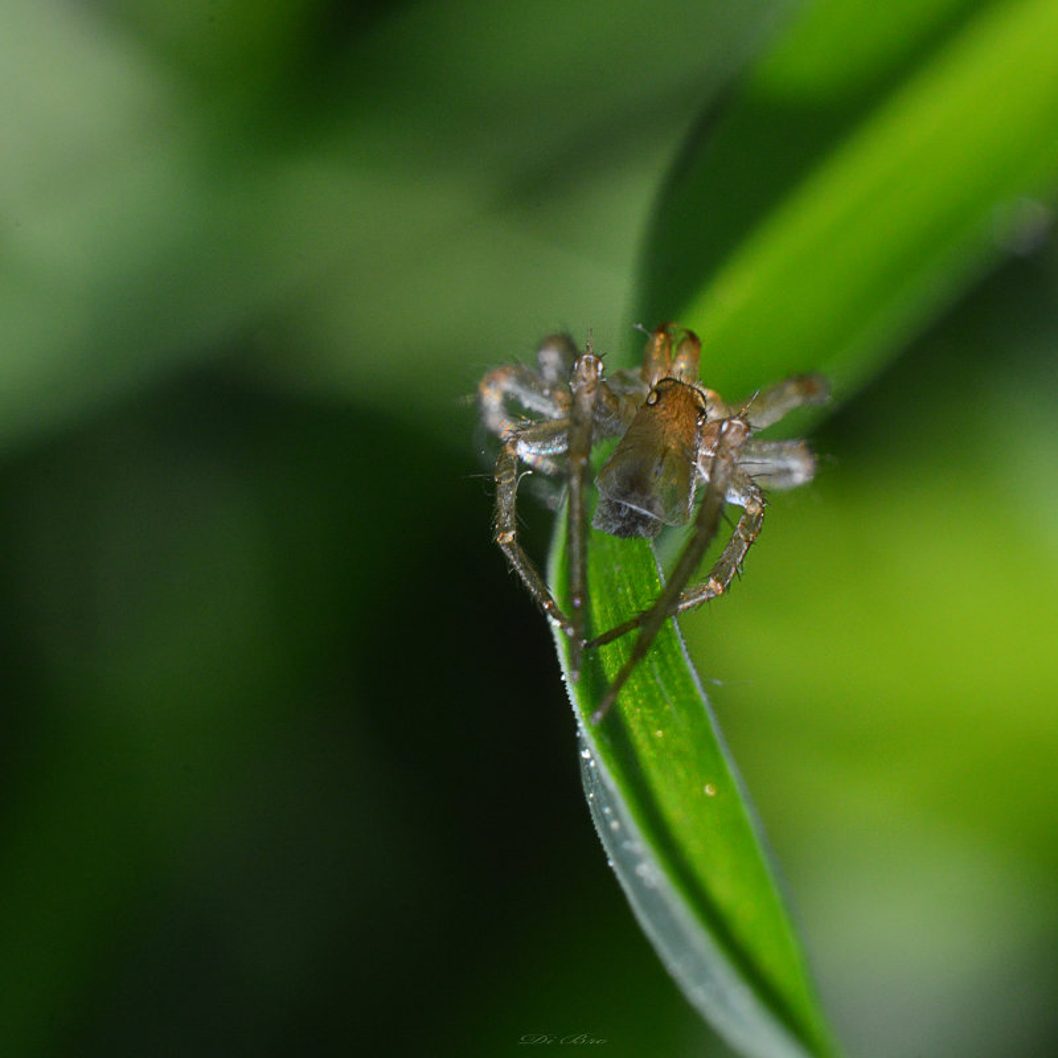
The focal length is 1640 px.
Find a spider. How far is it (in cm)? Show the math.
Location: (638, 470)
Endpoints: (499, 501), (824, 398)
Apparent size = √((824 − 499)² + (501 − 398)²) = 341 px
Physical size ≈ 1.1 cm
Distance = focal length × physical size ÷ apparent size = 1640 × 1.1 ÷ 341 = 5.3 cm
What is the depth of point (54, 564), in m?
0.06
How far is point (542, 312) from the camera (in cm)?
6.5
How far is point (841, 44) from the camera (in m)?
0.05
